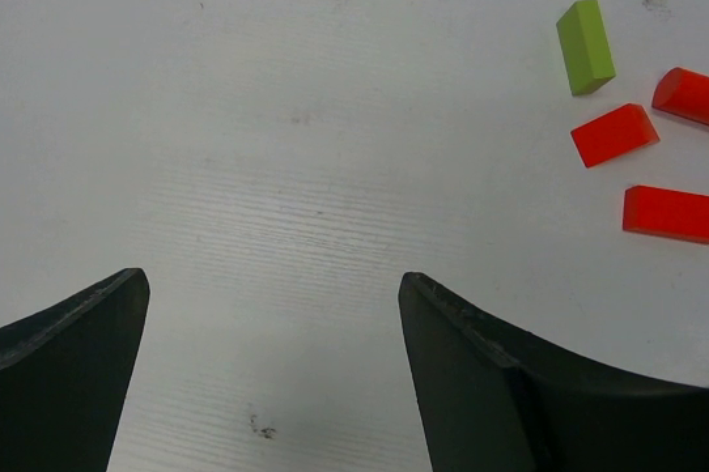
If the red block at (x=620, y=131) were pushed sideways toward the image's nearest edge, would it go right or left? -> right
Going by the picture, should the red cylinder at (x=684, y=92) be shifted right or left to make it less off-centre? -> left
Which gripper side, left or right, should face away from the red block at (x=620, y=131) for a sideways push, as the camera sees it? -> left
